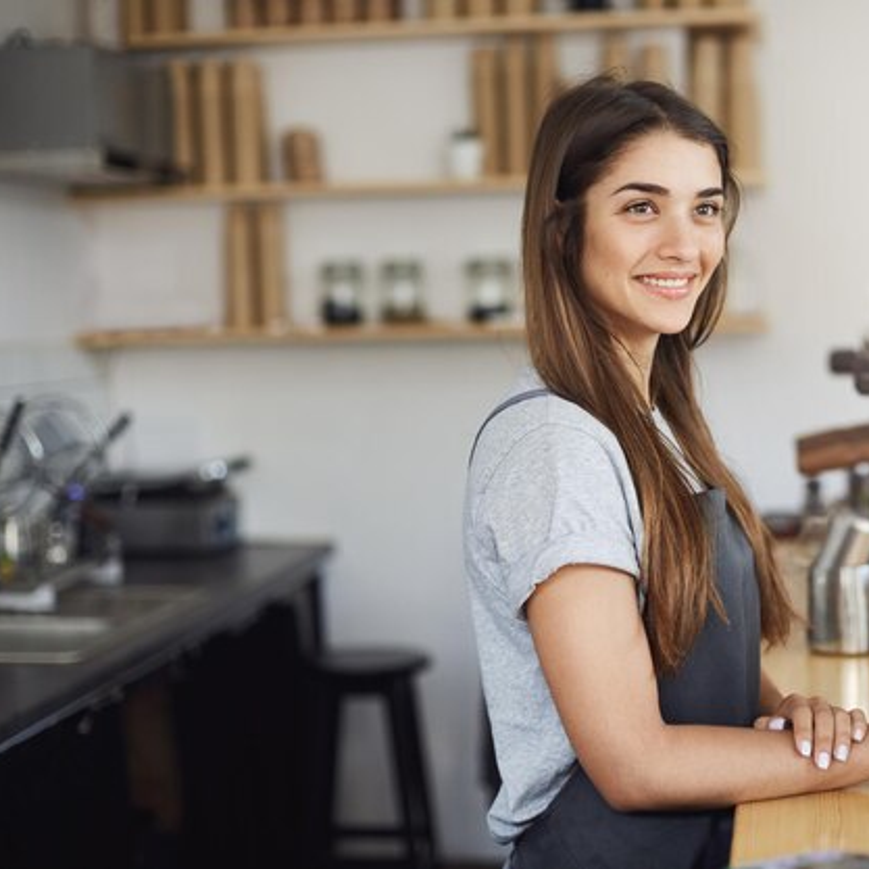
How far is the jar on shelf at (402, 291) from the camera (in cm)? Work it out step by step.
Edge pixels: (402, 258), (402, 324)
Actual span ≈ 16.9 cm
Span in the image = 324 - 258 = 66 px
Focal length ≈ 1660 px
Depth = focal length · actual span / span in the image = 1660 · 16.9 / 66 = 425.1 cm
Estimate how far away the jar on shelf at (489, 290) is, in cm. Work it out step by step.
Edge pixels: (489, 256), (489, 323)
Actual span ≈ 17.0 cm
Span in the image = 323 - 256 = 67 px
Depth = focal length · actual span / span in the image = 1660 · 17.0 / 67 = 421.2 cm
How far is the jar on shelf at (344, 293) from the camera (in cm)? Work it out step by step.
Edge pixels: (341, 260), (341, 327)
Actual span ≈ 17.3 cm
Span in the image = 327 - 260 = 67 px
Depth = focal length · actual span / span in the image = 1660 · 17.3 / 67 = 428.6 cm
